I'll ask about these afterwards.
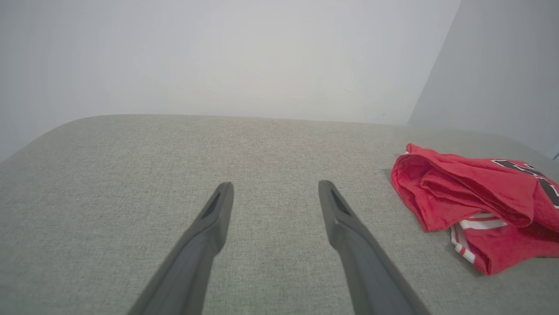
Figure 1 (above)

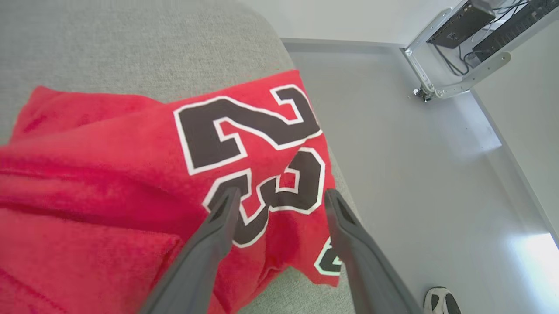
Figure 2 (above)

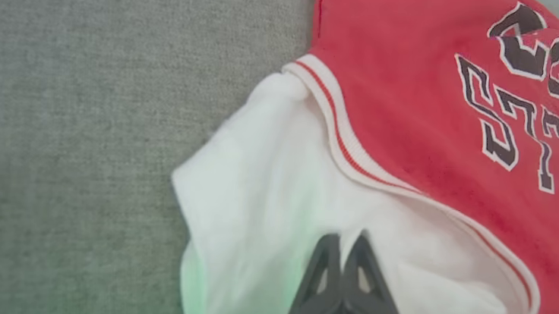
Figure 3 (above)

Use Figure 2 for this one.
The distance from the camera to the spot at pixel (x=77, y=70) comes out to 182mm.
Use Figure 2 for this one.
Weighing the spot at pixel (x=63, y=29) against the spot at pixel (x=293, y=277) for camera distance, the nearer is the spot at pixel (x=293, y=277).
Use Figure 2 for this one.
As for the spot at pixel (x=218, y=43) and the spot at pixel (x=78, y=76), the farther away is the spot at pixel (x=218, y=43).
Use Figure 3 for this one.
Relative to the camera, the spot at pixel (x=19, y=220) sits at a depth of 95mm.
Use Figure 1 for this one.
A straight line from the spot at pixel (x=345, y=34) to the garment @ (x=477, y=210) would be 516mm long.
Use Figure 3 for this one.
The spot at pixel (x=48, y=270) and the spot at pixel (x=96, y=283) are 11mm apart.
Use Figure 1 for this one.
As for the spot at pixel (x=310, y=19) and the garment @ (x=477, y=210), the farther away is the spot at pixel (x=310, y=19).
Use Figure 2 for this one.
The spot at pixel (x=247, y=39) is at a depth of 281mm.
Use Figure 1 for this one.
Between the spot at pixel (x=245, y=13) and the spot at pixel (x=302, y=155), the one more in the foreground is the spot at pixel (x=302, y=155).
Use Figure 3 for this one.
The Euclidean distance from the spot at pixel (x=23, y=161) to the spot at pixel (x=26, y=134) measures 7mm.
